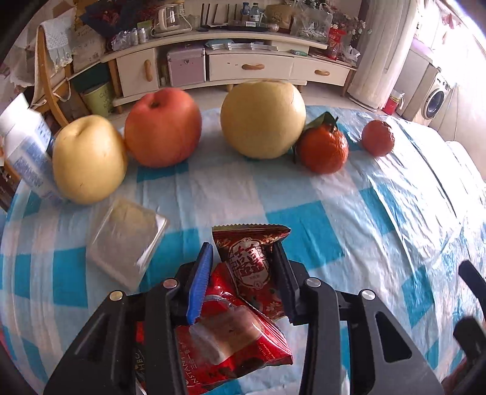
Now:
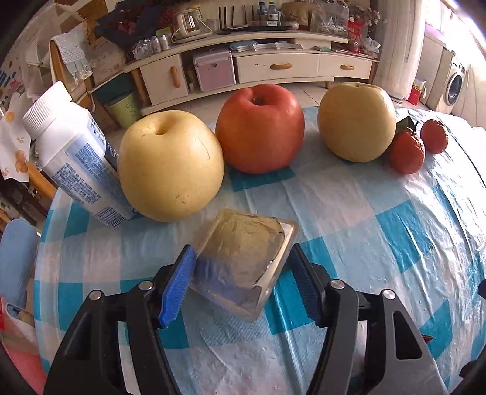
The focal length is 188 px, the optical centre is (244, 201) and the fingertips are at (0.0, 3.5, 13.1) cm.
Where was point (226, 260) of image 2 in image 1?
[116, 242]
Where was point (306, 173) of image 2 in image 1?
[200, 168]
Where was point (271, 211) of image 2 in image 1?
[158, 202]
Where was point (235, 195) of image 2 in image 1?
[137, 185]
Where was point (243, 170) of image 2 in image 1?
[145, 164]
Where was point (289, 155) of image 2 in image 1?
[181, 152]
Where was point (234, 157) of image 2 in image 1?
[137, 153]
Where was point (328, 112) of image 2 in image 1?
[229, 111]
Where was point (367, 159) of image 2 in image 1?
[269, 156]
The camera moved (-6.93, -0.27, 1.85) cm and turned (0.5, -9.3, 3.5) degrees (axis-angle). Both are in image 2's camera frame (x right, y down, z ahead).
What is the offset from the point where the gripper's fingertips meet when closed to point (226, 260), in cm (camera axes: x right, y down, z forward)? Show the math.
Same point in image 1: (116, 242)
Lens distortion: too large to triangulate
Depth ≈ 10.9 cm
Right of the camera ≈ -1.1 cm
Down from the camera ≈ 3.6 cm
From the fingertips = (right, down, depth) - fingertips = (-1.1, 3.6, 10.9) - (0.0, 3.5, 13.1) = (-1.1, 0.1, -2.2) cm
Would closing now pinch that exact spot? yes
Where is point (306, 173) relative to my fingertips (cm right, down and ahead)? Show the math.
Same point in image 1: (200, 168)
Lens distortion: small
Without the rotation = (200, 168) rotated by (-0.5, 9.3, -3.5) degrees = (229, 172)
Parallax in x = 229 - 306 = -77 px
Pixels from centre = 229 - 244 = -15 px
Depth = (focal length × move right - pixels from centre × move ahead) / parallax = (188 × (-6.93) - (-15) × 1.85) / (-77) = (-1302.84 - (-27.75)) / (-77) = -1275.09 / (-77) = 16.6 cm
Right of the camera ≈ 5.7 cm
Down from the camera ≈ -2.6 cm
From the fingertips = (right, down, depth) - fingertips = (5.7, -2.6, 16.6) - (0.0, 3.5, 13.1) = (5.7, -6.1, 3.5) cm
Would closing now pinch that exact spot? no
